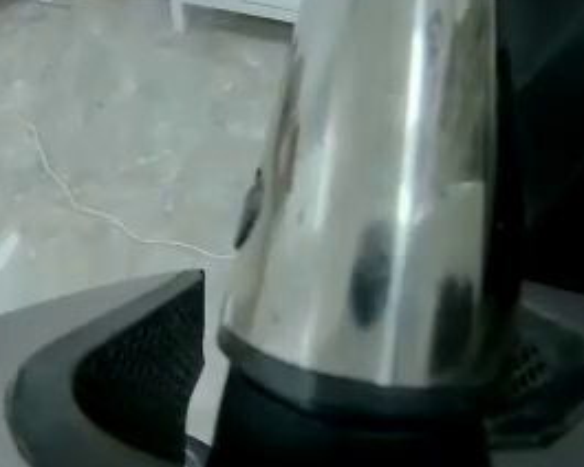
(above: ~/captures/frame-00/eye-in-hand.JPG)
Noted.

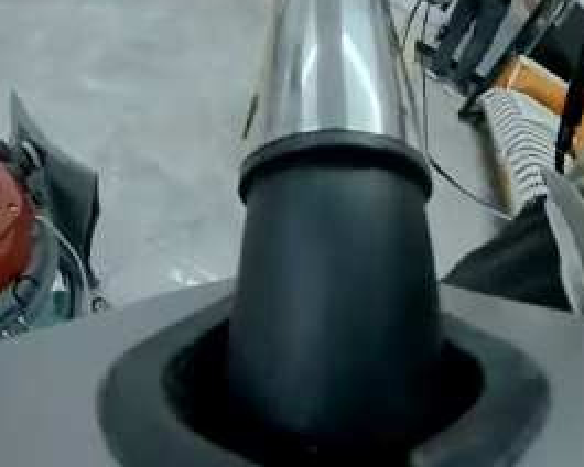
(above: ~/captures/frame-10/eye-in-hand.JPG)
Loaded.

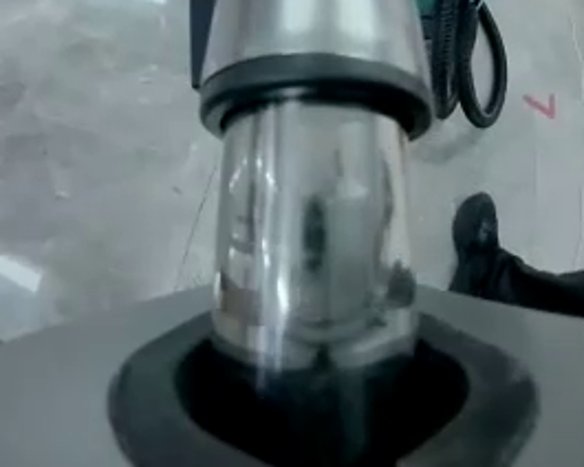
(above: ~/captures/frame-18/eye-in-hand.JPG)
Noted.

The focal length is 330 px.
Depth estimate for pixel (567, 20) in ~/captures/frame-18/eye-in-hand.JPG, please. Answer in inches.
34.7
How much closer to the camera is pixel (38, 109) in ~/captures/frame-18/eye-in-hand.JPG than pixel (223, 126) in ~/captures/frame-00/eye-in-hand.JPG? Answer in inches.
20.5
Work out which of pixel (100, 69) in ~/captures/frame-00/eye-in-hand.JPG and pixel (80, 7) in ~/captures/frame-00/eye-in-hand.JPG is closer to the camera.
pixel (100, 69) in ~/captures/frame-00/eye-in-hand.JPG
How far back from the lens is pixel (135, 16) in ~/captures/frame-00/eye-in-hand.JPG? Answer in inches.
50.7
